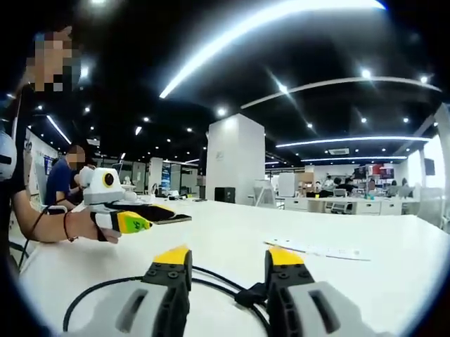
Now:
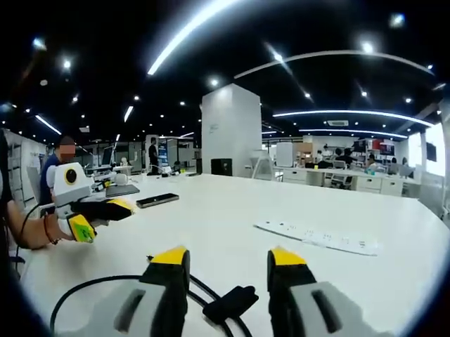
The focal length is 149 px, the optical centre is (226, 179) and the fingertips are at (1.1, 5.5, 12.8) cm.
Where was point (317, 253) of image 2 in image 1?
[318, 261]
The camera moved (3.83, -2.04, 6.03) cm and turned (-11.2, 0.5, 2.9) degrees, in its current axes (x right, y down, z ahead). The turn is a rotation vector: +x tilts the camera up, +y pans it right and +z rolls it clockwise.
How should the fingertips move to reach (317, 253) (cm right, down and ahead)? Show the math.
Same point in image 1: (318, 261)
Lens distortion: too large to triangulate
Estimated depth ≈ 20.5 cm
Right of the camera ≈ 16.2 cm
Down from the camera ≈ 13.2 cm
Offset = (right, down, depth) − fingertips = (16.2, 13.2, 20.5) − (1.1, 5.5, 12.8) = (15.1, 7.7, 7.7) cm
Would the fingertips close on that exact spot? no
